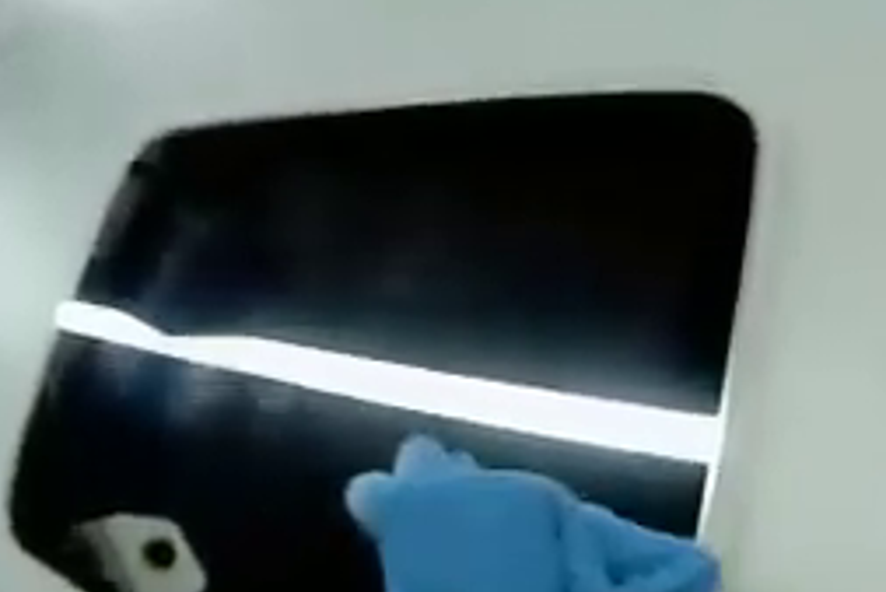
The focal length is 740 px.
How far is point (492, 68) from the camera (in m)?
0.20
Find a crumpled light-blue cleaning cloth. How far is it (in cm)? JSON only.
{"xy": [523, 565], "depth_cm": 11.2}
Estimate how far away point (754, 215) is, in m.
0.15
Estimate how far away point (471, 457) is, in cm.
15.1
